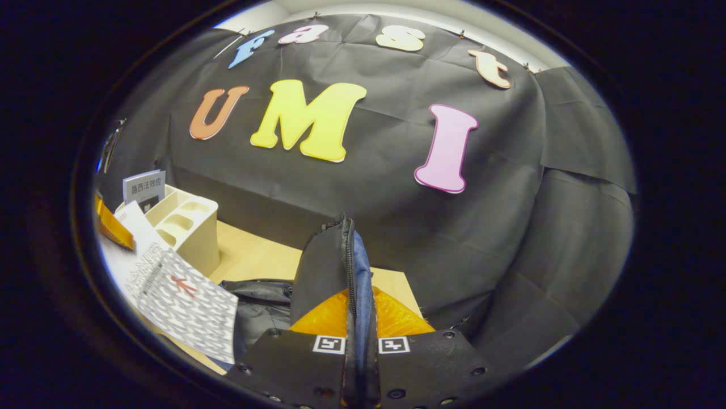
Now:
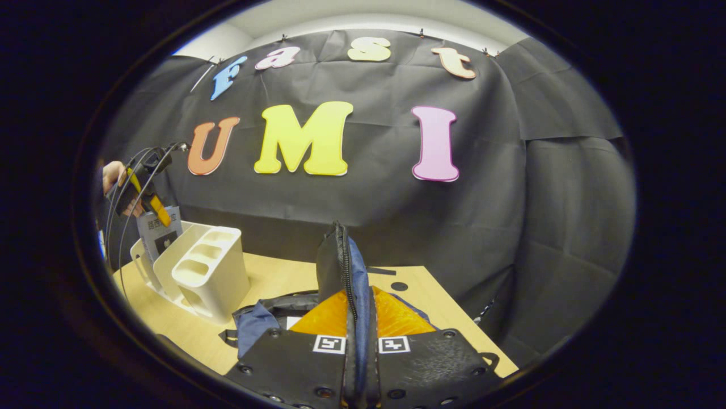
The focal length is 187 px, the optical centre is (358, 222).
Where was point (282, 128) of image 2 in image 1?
[287, 102]
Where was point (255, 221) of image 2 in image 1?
[240, 194]
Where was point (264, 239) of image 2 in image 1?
[246, 214]
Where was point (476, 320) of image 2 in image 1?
hidden
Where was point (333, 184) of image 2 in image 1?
[326, 170]
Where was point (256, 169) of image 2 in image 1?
[252, 141]
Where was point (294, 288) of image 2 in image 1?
[261, 274]
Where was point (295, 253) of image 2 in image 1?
[274, 233]
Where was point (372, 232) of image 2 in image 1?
[356, 228]
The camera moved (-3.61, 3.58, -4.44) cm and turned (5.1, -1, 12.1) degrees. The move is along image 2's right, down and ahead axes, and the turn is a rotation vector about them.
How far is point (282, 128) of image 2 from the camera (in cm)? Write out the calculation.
Match in image 1: (287, 102)
Lens distortion: too large to triangulate
Depth ≈ 56.6 cm
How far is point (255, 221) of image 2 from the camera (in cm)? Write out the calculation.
Match in image 1: (240, 194)
Lens distortion: too large to triangulate
Depth ≈ 63.2 cm
